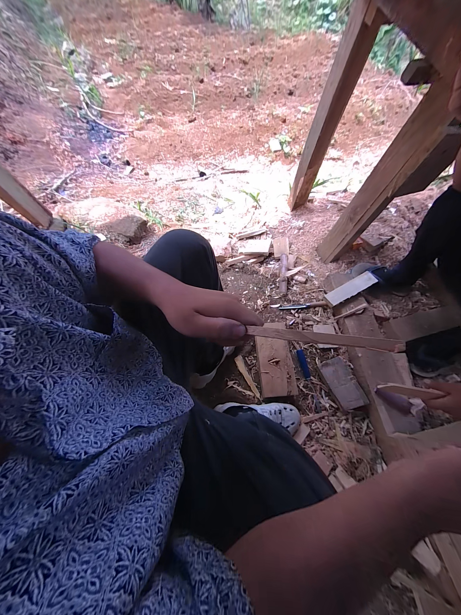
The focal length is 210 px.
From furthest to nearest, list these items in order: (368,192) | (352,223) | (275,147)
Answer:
(275,147) > (352,223) > (368,192)

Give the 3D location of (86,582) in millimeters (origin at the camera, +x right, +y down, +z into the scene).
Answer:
(-99, 189, 141)

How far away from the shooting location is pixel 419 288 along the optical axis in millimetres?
940

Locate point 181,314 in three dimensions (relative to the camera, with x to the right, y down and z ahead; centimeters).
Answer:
(-5.6, 0.7, 23.6)

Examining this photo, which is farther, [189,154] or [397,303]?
[189,154]

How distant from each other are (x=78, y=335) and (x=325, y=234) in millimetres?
1165

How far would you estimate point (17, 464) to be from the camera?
0.480 ft

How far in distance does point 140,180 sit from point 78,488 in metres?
2.257

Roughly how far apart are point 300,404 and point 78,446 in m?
0.700

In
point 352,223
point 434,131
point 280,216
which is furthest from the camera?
point 280,216

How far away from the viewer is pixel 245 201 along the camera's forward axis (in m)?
1.486

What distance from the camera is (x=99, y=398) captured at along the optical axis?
24.9cm

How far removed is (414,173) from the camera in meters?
0.576

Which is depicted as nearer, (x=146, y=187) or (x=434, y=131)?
(x=434, y=131)

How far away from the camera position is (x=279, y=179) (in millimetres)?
2096

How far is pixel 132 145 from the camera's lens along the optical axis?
2082mm

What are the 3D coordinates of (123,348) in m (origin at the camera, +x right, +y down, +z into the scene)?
(-0.154, 0.059, 0.298)

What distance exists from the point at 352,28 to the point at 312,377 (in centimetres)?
118.8

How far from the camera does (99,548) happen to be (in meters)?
0.164

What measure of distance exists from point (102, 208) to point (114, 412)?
1255 mm

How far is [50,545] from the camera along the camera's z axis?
0.473ft

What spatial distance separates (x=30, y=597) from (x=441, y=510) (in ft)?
1.042

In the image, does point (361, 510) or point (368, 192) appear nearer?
point (361, 510)
